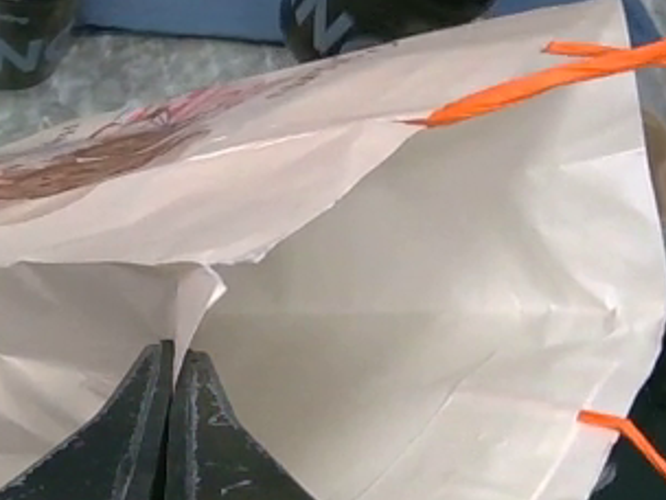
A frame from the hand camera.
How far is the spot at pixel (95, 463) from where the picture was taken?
9.0 centimeters.
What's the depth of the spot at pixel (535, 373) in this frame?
21.5 centimeters.
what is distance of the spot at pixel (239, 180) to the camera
15.6 centimeters.
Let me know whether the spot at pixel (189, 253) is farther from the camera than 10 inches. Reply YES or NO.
NO.
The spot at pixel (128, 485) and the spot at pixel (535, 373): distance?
14.8 centimeters.
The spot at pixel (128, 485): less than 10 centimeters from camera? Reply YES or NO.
YES.
